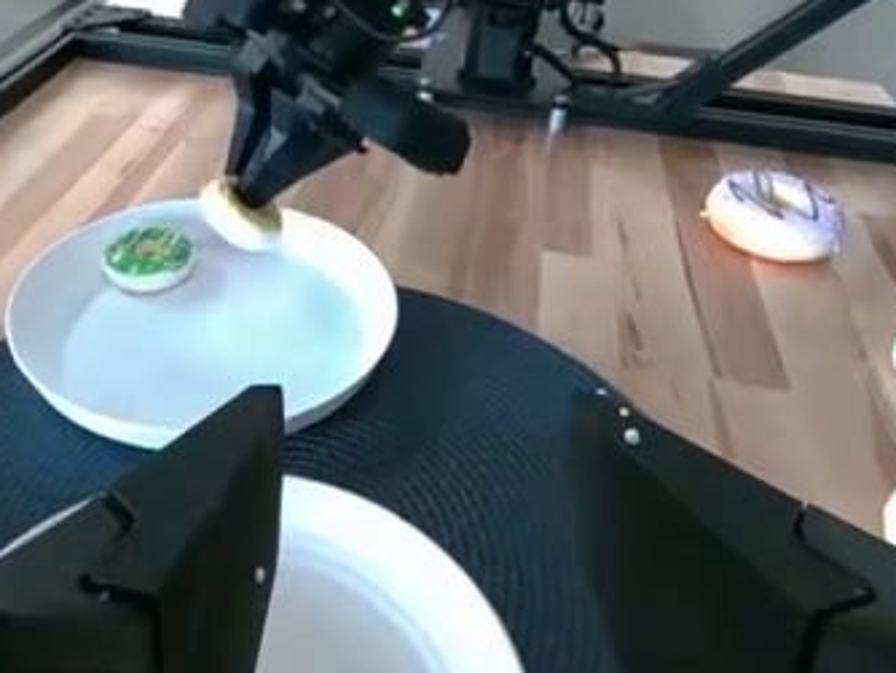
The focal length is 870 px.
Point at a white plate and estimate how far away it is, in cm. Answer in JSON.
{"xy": [277, 317], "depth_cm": 46.6}
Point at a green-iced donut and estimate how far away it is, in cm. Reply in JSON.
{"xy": [151, 253], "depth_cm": 48.4}
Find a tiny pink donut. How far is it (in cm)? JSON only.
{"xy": [771, 210], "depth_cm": 55.8}
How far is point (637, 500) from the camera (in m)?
0.086
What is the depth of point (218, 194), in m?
0.470
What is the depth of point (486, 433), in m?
0.412
